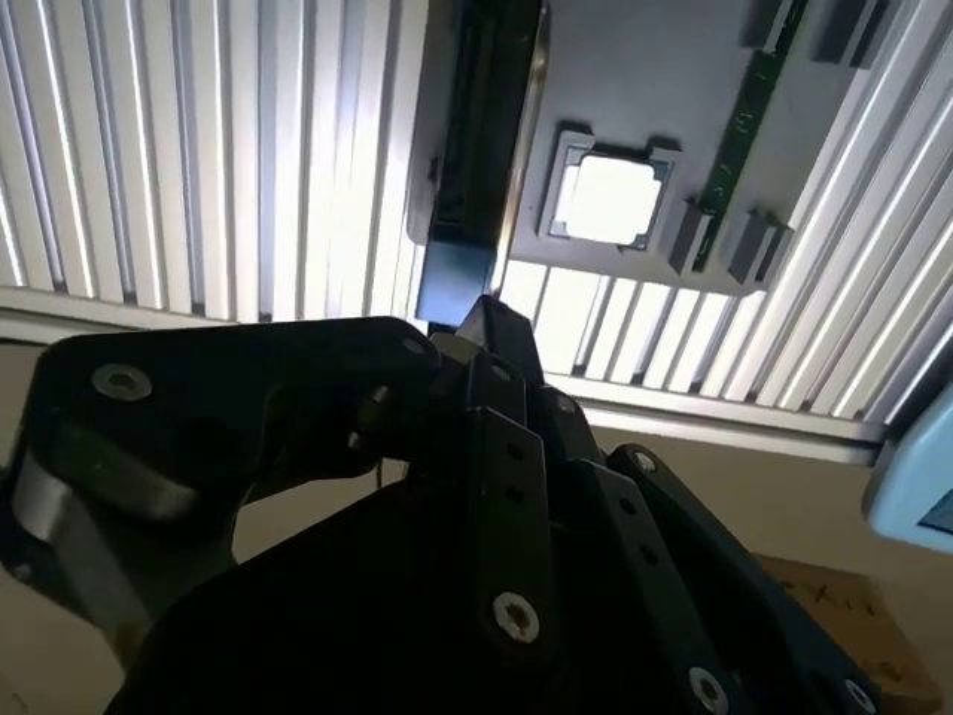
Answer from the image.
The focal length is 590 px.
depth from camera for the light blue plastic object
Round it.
39 cm
